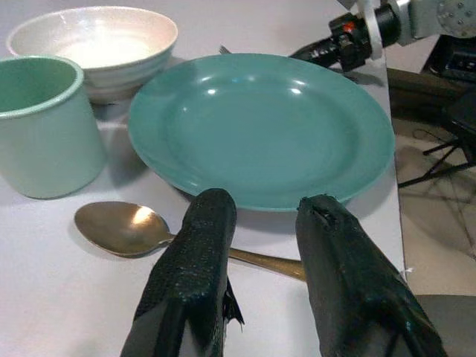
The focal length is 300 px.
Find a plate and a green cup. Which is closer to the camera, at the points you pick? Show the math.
Plate: pixel (271, 129), depth ≈ 29.8 cm
Green cup: pixel (52, 148), depth ≈ 20.9 cm
Depths: 20.9 < 29.8
Answer: green cup
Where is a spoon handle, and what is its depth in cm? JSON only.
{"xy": [291, 268], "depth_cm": 20.3}
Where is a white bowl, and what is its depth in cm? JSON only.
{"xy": [121, 44], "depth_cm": 36.1}
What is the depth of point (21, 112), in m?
0.182
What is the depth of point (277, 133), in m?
0.295
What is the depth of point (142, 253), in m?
0.207
